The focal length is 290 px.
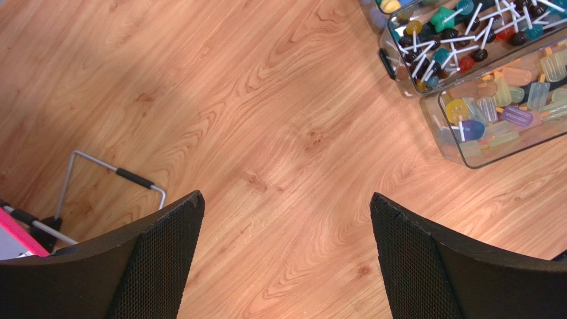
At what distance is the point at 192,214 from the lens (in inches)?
5.23

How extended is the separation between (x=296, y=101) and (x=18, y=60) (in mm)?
398

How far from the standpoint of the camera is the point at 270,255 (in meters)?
0.37

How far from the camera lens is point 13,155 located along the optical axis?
1.380 ft

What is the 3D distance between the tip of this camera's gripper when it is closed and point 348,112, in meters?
0.21

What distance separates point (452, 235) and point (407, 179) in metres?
0.25

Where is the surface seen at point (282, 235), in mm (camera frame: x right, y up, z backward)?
(-6, -92, -363)

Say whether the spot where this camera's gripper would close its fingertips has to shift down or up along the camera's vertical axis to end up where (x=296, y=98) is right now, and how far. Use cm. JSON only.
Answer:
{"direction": "up", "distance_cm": 9.4}

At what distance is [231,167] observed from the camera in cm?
36.4

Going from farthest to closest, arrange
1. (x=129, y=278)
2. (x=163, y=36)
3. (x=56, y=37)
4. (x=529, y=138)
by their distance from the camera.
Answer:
1. (x=56, y=37)
2. (x=163, y=36)
3. (x=529, y=138)
4. (x=129, y=278)

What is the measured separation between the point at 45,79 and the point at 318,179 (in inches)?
15.78

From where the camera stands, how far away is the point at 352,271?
0.35 metres

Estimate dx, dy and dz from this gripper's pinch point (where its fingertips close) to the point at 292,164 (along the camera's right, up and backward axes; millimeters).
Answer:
(7, 16, -201)

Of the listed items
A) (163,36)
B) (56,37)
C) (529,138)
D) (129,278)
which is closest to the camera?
(129,278)

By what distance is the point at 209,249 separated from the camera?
38.3 cm

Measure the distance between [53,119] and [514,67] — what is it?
1.895 ft

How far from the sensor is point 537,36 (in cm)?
28.1

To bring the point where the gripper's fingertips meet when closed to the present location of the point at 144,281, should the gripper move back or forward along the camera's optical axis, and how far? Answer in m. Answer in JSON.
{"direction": "back", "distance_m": 0.060}

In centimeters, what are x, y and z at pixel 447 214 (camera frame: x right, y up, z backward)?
(18.2, -6.0, -32.5)

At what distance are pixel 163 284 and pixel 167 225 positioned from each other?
2.1cm

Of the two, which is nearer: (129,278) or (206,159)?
(129,278)

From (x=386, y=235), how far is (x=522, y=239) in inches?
11.54

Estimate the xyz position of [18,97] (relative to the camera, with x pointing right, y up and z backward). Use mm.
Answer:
(-384, 92, -407)

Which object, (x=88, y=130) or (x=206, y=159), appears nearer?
(x=206, y=159)

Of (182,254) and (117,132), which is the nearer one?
(182,254)

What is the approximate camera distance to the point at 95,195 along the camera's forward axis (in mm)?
403

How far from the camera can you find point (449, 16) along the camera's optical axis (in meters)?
0.29
